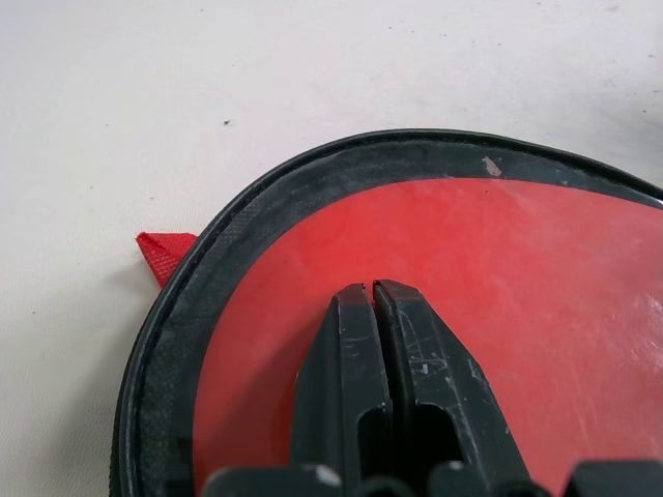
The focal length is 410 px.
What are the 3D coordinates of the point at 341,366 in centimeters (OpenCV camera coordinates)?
(0.2, 1.8, 6.6)

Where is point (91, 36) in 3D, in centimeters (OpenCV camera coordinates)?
(-13.2, -12.0, 22.4)

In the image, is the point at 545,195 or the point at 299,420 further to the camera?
the point at 545,195

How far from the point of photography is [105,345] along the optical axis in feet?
0.372

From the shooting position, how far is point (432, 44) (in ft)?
0.738

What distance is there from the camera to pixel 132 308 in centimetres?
12.1

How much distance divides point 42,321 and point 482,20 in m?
0.272

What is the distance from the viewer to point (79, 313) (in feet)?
0.389

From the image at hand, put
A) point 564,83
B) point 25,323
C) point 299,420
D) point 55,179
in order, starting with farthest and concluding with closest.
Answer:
point 564,83
point 55,179
point 25,323
point 299,420

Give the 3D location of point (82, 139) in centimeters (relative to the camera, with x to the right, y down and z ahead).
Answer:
(-10.2, -4.7, 16.7)

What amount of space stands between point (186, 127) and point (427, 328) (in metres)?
0.142

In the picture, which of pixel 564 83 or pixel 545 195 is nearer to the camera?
pixel 545 195

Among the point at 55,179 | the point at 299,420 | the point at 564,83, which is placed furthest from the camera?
the point at 564,83

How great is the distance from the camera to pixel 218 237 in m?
0.112

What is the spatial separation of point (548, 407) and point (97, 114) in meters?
0.200

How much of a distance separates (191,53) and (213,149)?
3.31 inches

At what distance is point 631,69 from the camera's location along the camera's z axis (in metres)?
0.217

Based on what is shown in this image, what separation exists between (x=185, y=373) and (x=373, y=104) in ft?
0.474

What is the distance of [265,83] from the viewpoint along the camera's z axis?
0.195 m

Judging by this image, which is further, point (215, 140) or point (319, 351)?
point (215, 140)

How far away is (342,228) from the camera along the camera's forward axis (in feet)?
0.395

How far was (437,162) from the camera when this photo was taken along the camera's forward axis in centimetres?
13.8

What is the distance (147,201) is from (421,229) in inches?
3.78
